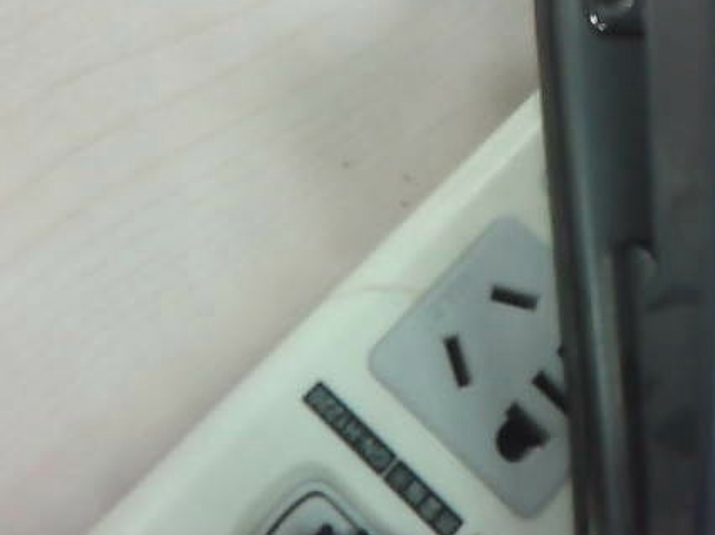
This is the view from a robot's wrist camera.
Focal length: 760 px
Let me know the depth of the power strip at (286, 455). 110 millimeters
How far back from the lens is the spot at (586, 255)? 112 millimeters
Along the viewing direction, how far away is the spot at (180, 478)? 109 millimeters
